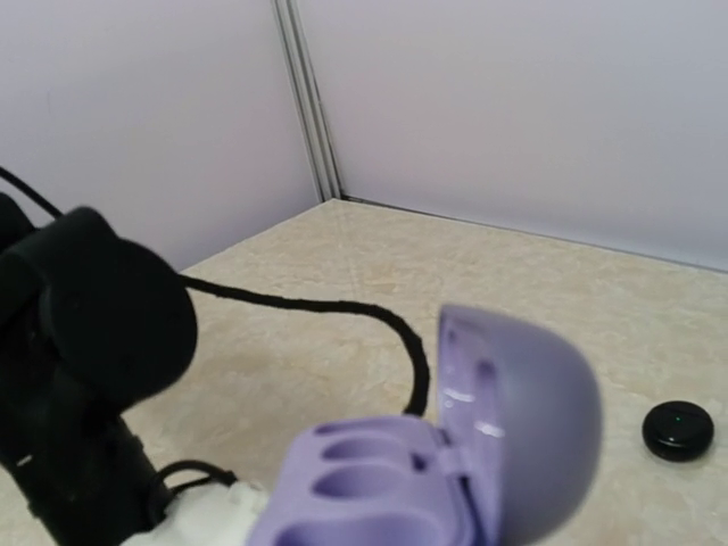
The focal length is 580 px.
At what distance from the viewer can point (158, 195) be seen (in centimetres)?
85.7

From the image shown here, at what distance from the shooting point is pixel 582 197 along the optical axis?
67.9 centimetres

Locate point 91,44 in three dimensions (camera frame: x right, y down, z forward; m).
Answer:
(-0.373, -0.319, 0.738)

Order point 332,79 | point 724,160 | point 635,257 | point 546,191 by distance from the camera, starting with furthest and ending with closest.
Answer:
1. point 332,79
2. point 546,191
3. point 635,257
4. point 724,160

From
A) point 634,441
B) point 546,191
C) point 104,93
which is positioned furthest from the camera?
point 104,93

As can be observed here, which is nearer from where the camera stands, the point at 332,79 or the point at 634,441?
the point at 634,441

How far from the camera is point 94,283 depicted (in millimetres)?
181

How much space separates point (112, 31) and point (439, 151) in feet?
1.648

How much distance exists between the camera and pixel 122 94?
78.5 cm

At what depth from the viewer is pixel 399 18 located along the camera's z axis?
769 mm

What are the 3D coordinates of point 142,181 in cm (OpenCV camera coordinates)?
(-32.3, -13.7, 83.4)

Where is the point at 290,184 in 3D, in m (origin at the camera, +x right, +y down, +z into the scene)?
(-0.120, -0.156, 1.018)

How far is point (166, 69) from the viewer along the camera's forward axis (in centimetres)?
82.2

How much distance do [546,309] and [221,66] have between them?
633 mm

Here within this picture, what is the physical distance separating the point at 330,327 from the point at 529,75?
0.379 m

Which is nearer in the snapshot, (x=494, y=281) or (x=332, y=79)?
(x=494, y=281)

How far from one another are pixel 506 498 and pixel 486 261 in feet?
2.061

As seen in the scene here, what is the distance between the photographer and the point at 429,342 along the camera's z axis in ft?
1.805

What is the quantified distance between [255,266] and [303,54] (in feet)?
1.286

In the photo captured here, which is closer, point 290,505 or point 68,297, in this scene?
point 290,505

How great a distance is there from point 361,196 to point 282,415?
590 mm

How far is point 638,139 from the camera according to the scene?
59.0 centimetres

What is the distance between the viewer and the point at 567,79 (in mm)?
624
